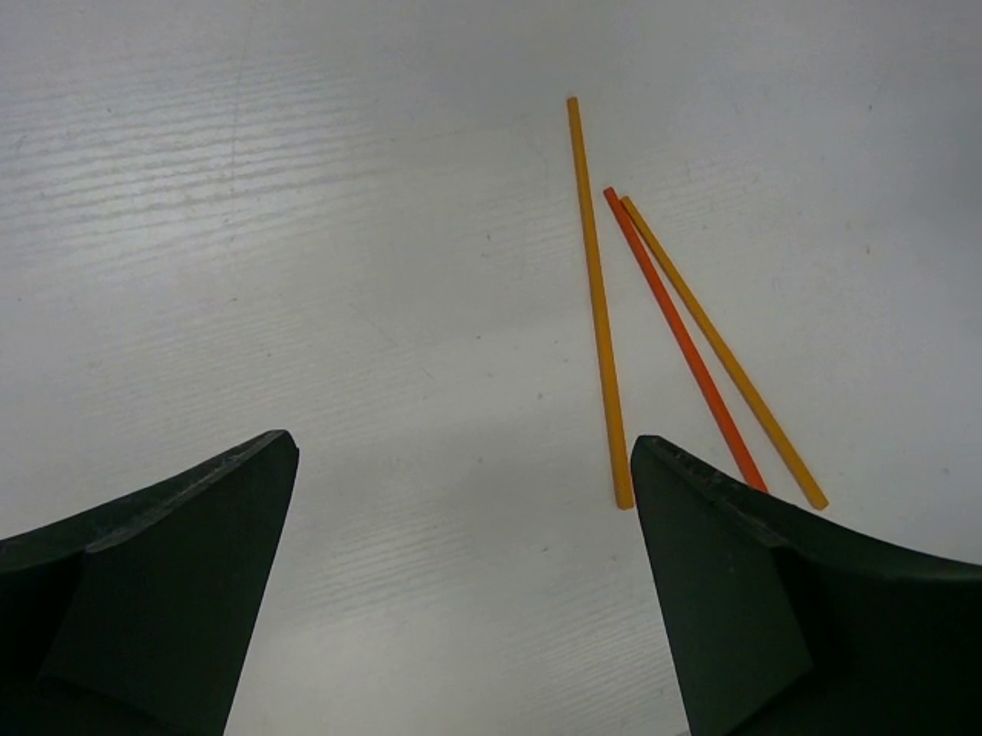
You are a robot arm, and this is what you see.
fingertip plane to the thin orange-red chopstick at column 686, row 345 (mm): 109
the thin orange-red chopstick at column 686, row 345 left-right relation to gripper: right
